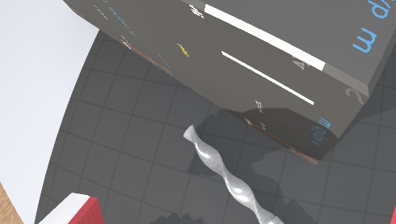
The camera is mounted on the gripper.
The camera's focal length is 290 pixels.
Input: Going by depth from the camera, is the surface at x=360, y=198 the nearer one relative to the surface at x=88, y=94?
Output: yes
Input: Going by depth from the camera, is the surface at x=30, y=24 the nearer one relative to the surface at x=146, y=204?
Output: no
Input: Going by depth from the camera, is the surface at x=102, y=2 the nearer one relative to the surface at x=198, y=157?
Output: yes
Input: Find the depth of the surface at x=253, y=153. Round it. Don't use digits.
Output: four inches
Input: How far from the surface at x=88, y=94 is the surface at x=146, y=204? Round it. Don't use digits.
Output: two inches
